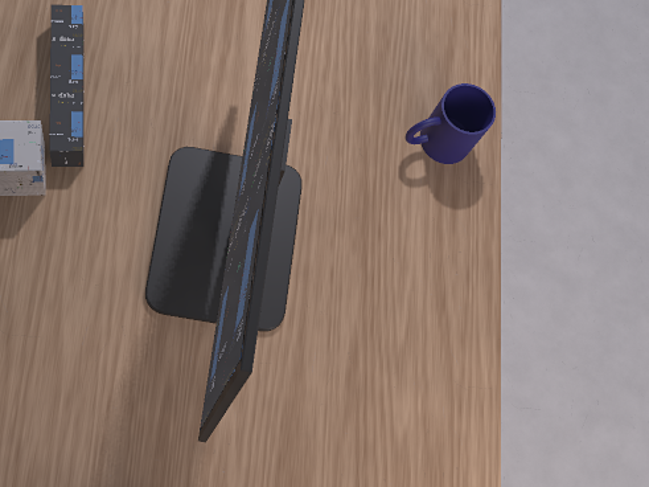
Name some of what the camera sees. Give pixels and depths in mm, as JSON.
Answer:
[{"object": "mug", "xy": [464, 114], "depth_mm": 1263}]

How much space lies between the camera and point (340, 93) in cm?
126.6

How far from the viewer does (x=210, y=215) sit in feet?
3.803

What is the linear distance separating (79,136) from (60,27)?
151 mm

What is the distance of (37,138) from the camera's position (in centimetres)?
107.7

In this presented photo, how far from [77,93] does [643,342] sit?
1.501 m

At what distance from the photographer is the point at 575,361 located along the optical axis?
212.2 cm

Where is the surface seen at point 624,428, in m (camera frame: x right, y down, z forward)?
(0.648, 0.400, 2.093)

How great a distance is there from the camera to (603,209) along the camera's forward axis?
2.266 metres

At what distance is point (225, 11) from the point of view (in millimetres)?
1271

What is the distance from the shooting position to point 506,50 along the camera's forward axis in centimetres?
236.1

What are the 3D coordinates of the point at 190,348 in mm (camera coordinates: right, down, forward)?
(-158, 124, 1109)

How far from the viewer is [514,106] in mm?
2312
